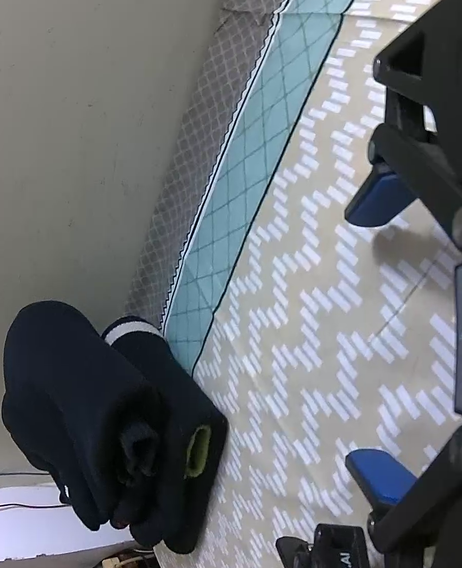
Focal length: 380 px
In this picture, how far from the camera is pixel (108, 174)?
Approximately 0.336 m.
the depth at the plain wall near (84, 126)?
0.298 m, roughly.
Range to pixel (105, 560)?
Pixel (105, 560) sits about 0.518 m away.
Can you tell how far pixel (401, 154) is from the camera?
0.079 m.
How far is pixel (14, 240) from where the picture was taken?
Estimated at 0.331 m.
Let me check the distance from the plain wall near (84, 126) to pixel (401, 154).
About 0.297 m.
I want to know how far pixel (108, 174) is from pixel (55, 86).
Straight line: 0.101 m.
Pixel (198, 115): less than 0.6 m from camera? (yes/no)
yes
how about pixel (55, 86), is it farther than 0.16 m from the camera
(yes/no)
yes
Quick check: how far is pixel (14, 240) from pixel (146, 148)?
Around 0.154 m, point to point.
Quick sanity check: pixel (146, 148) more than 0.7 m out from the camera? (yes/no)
no
